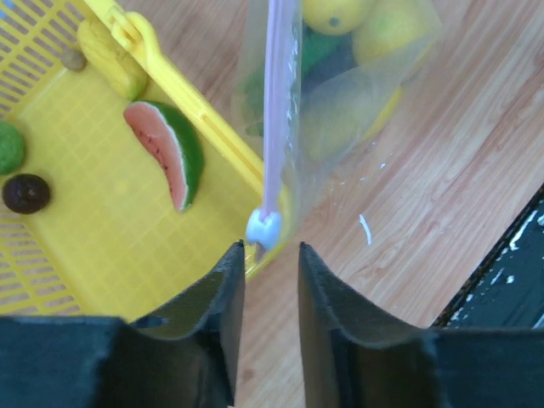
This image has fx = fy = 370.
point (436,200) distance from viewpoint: 38 centimetres
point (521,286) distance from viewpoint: 36 centimetres
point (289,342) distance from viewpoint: 40 centimetres
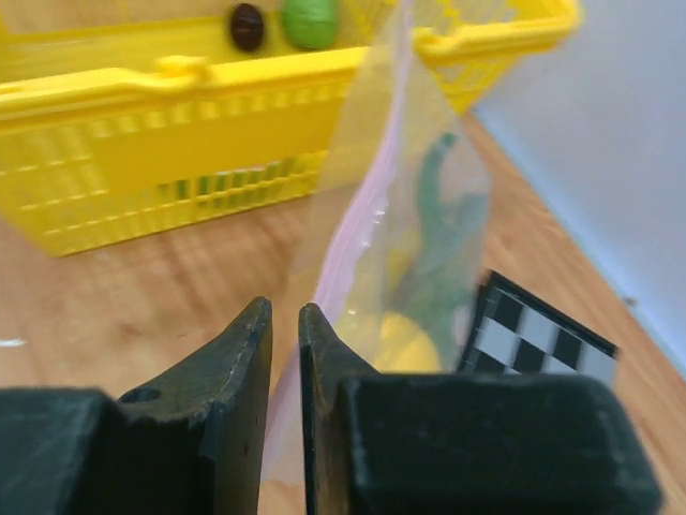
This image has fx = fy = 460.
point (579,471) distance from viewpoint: 3 centimetres
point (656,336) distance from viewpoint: 59 centimetres
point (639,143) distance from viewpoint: 51 centimetres
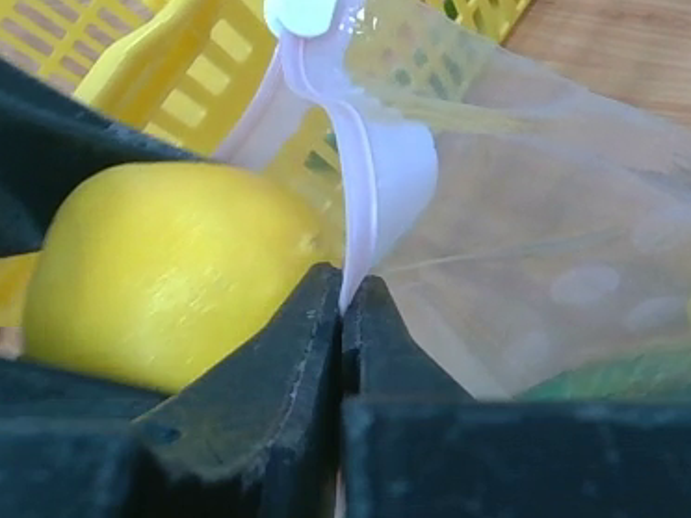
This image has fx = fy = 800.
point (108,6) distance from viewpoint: 56 centimetres
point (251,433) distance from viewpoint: 8 centimetres
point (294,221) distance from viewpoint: 16 centimetres
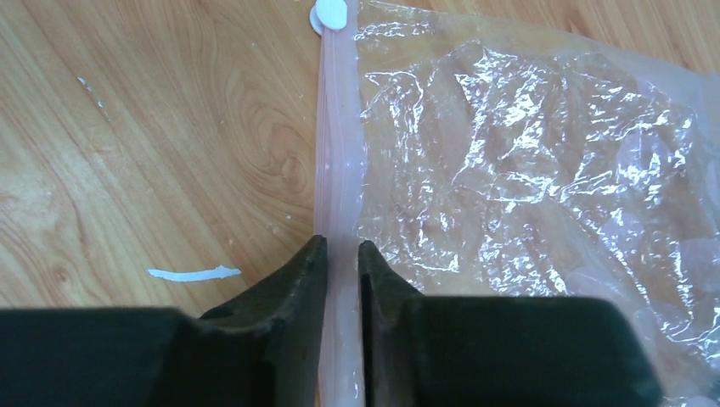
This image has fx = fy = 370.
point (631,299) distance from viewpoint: 22 centimetres
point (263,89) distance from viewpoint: 15 centimetres
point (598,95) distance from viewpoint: 21 centimetres
